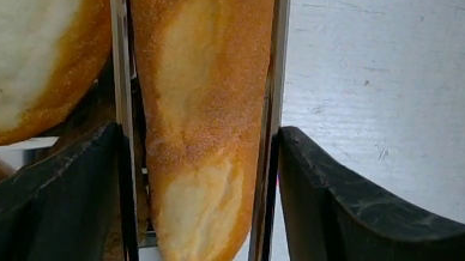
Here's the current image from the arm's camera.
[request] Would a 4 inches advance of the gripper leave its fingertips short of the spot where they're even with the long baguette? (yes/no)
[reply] No.
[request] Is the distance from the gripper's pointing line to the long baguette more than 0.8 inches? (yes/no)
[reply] No.
